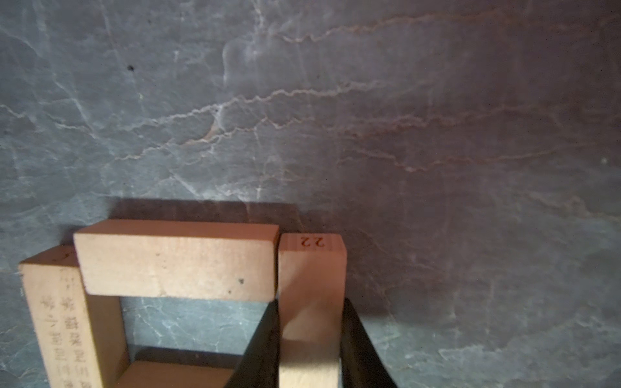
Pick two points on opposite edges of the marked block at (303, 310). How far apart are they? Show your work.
Actual span ~ 2.3 cm
Opposite edges: (279, 310), (342, 311)
Span in the image = sqrt((342 - 279)**2 + (311 - 310)**2) = 63 px
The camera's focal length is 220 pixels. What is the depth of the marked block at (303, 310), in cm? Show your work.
Distance from the camera = focal length * actual span / span in the image = 220 * 2.3 / 63 = 8.0 cm
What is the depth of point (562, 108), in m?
0.078
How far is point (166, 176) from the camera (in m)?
0.089
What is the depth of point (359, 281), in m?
0.096
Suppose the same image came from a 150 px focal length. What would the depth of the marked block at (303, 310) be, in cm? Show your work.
Distance from the camera = focal length * actual span / span in the image = 150 * 2.3 / 63 = 5.5 cm
